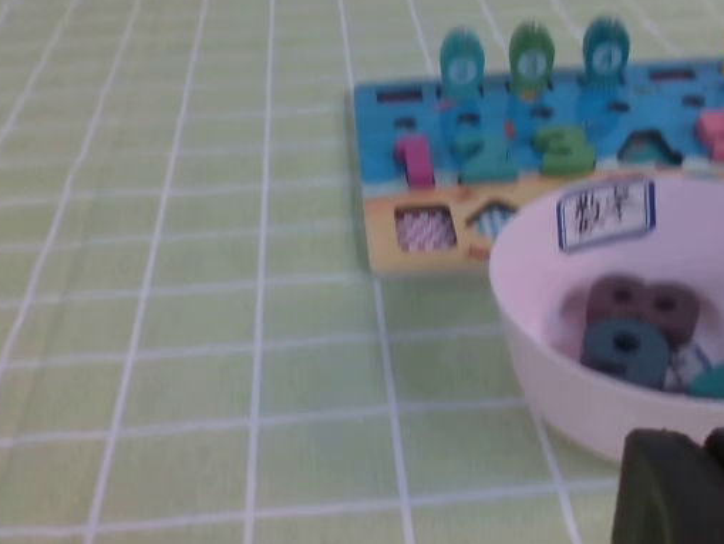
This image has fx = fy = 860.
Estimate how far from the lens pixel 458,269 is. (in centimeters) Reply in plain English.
Around 36.1 cm.
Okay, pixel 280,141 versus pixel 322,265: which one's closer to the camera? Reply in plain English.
Pixel 322,265 is closer.
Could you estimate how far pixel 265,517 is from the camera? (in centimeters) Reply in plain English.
Its depth is about 26.9 cm.
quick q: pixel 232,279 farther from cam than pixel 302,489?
Yes
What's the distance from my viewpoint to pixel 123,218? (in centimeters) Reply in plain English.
Pixel 123,218 sits about 42.0 cm away.
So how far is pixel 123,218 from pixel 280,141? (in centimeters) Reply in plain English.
Around 10.0 cm.
